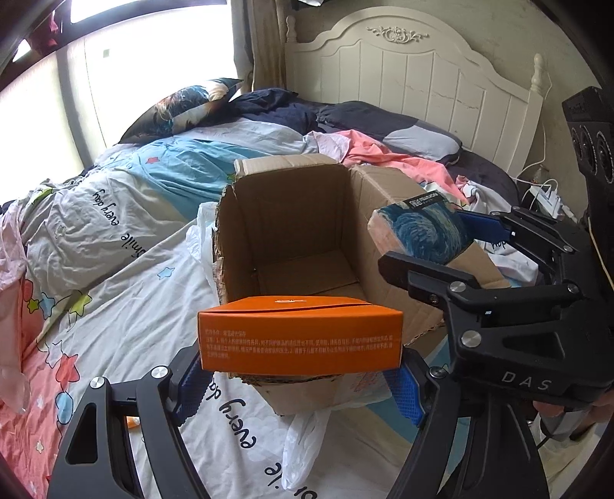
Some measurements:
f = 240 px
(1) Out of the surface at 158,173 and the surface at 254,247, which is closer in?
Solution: the surface at 254,247
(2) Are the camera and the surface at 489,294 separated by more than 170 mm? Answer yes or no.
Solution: no
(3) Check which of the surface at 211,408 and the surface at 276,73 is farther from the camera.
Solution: the surface at 276,73
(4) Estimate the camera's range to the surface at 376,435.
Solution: 206 mm
